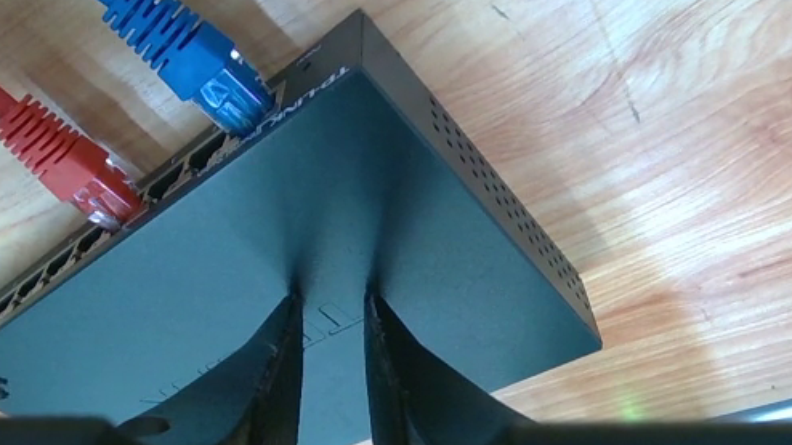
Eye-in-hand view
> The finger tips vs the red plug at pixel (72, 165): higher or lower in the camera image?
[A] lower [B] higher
A
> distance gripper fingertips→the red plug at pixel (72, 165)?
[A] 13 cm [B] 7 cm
B
